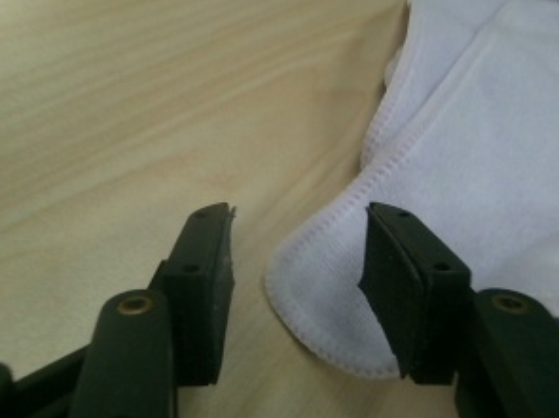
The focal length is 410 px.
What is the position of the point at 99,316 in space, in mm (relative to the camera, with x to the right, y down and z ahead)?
(-30, 18, 66)

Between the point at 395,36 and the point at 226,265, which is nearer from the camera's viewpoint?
the point at 226,265

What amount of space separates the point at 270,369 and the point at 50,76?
117mm

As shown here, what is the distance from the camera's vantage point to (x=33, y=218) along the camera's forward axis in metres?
0.11

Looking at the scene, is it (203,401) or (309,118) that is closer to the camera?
(203,401)

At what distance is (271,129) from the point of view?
15.8cm

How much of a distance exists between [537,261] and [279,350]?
85 mm

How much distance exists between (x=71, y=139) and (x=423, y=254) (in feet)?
0.35

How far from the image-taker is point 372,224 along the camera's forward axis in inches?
3.83

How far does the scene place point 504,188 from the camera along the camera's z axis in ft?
0.55

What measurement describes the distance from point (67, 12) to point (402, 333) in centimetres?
15.6

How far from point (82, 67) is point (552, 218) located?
0.599ft

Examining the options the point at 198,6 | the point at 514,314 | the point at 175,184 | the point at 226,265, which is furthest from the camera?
the point at 198,6

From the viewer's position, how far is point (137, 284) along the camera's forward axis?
0.11 meters

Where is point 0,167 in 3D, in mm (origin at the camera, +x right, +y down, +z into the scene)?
(-79, -12, 113)

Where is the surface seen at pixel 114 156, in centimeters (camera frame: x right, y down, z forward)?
(-5.2, -1.7, 12.8)

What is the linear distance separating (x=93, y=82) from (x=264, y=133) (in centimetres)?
6.2

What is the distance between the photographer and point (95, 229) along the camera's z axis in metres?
0.12

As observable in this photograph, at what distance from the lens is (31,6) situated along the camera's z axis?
0.14m

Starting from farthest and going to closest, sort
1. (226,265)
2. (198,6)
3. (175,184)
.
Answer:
(198,6), (175,184), (226,265)

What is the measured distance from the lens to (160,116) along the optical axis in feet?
0.46

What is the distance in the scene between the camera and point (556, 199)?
0.17 m
